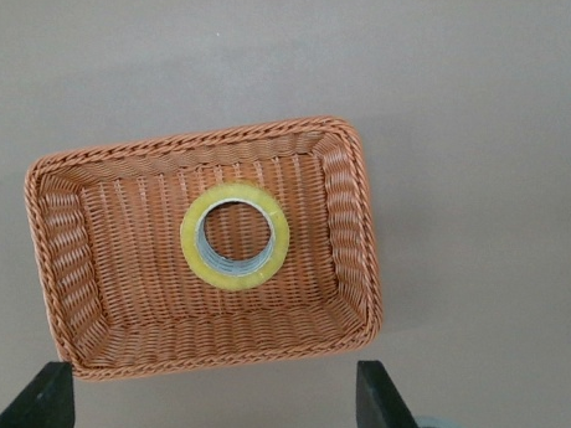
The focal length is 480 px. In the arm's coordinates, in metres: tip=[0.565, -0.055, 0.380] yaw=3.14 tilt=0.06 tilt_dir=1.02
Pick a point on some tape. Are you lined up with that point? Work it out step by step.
Tape: at (222, 272)
Spot straight below the gripper: (248, 199)
Error right in the picture ≈ -0.028 m
Error up in the picture ≈ -0.071 m
Picture right, in the arm's axes = (cos(yaw), sin(yaw)) = (cos(3.14), sin(3.14)) = (-1.000, 0.002)
Picture up, in the arm's axes = (-sin(yaw), cos(yaw)) = (-0.002, -1.000)
Move = error right × picture right + error up × picture up = -0.028 × (-1.000, 0.002) + (-0.071) × (-0.002, -1.000) = (0.028, 0.071) m
Target = tip + move = (0.565, -0.055) + (0.028, 0.071) = (0.593, 0.016) m
Distance to move = √(0.028² + 0.071²) = 0.076 m
Lined up (within 0.02 m)? 0.076 ≥ 0.02, so no
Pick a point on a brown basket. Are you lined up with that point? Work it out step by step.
Brown basket: at (132, 314)
Spot straight below the gripper: (248, 199)
Error right in the picture ≈ -0.138 m
Error up in the picture ≈ -0.131 m
Picture right, in the arm's axes = (cos(yaw), sin(yaw)) = (cos(3.14), sin(3.14)) = (-1.000, 0.002)
Picture up, in the arm's axes = (-sin(yaw), cos(yaw)) = (-0.002, -1.000)
Move = error right × picture right + error up × picture up = -0.138 × (-1.000, 0.002) + (-0.131) × (-0.002, -1.000) = (0.138, 0.131) m
Target = tip + move = (0.565, -0.055) + (0.138, 0.131) = (0.703, 0.076) m
Distance to move = √(0.138² + 0.131²) = 0.190 m
Lined up (within 0.02 m)? 0.190 ≥ 0.02, so no
